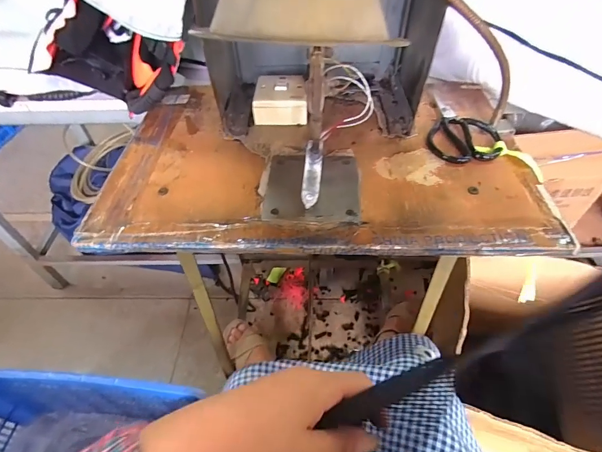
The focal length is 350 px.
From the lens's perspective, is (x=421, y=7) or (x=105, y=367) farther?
(x=105, y=367)

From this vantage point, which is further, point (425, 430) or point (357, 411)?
point (425, 430)

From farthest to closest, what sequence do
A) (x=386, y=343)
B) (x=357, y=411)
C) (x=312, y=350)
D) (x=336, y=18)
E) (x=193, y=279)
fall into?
(x=312, y=350) > (x=193, y=279) > (x=386, y=343) > (x=336, y=18) > (x=357, y=411)

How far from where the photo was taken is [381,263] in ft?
3.479

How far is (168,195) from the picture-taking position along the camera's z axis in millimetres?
478

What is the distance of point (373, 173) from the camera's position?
0.496 metres

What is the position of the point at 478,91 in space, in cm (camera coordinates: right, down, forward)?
(32.7, -24.8, 63.8)

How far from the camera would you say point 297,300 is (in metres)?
1.187

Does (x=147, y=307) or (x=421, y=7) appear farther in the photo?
(x=147, y=307)

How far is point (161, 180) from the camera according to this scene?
501 mm

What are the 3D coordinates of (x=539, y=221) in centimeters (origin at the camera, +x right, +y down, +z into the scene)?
(29.1, -0.5, 42.3)

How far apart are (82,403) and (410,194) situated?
1.058 meters

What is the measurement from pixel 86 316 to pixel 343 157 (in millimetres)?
1107

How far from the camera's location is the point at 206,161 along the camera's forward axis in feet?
1.713

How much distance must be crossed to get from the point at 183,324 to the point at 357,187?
3.026 ft

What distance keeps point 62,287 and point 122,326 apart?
29.6cm

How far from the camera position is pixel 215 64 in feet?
1.646

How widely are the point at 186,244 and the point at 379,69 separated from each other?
1.593ft

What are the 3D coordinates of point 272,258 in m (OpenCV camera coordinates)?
(-0.095, 0.109, 1.163)

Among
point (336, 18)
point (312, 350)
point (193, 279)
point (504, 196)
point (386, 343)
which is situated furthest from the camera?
point (312, 350)

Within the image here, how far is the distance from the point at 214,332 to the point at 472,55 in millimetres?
703

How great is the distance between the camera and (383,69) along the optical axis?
0.647 m

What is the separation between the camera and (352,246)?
41.2cm
